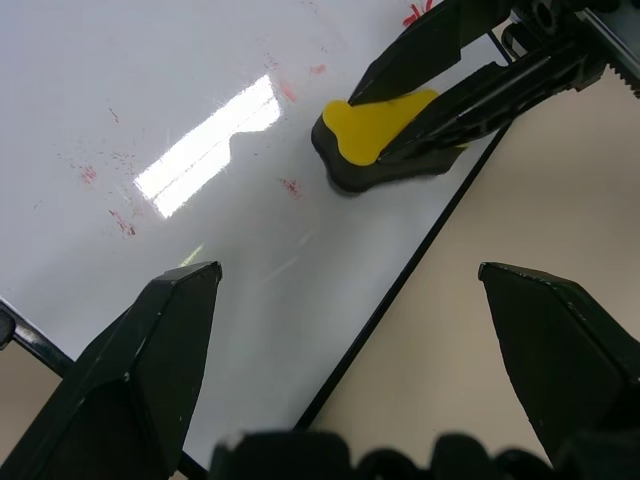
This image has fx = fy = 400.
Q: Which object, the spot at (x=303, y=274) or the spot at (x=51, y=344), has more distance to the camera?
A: The spot at (x=303, y=274).
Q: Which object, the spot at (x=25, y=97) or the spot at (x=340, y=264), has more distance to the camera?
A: The spot at (x=340, y=264).
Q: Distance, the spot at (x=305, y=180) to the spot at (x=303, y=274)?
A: ~3.9 centimetres.
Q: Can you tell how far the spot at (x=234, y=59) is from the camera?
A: ~15.8 centimetres.
